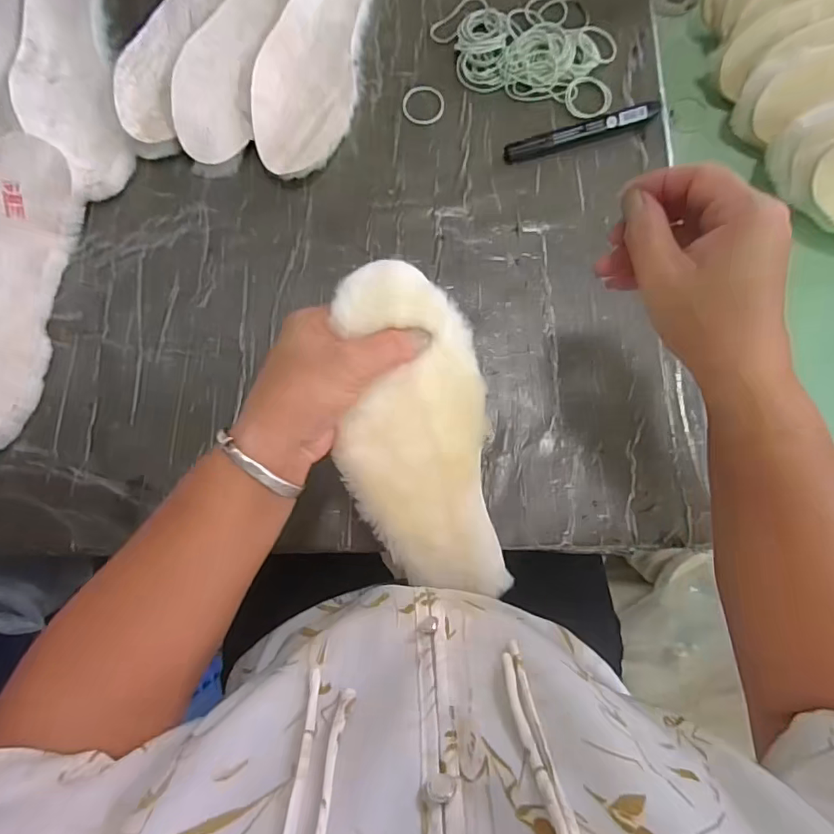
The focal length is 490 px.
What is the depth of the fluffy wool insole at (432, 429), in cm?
33.1
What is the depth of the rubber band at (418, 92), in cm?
48.6
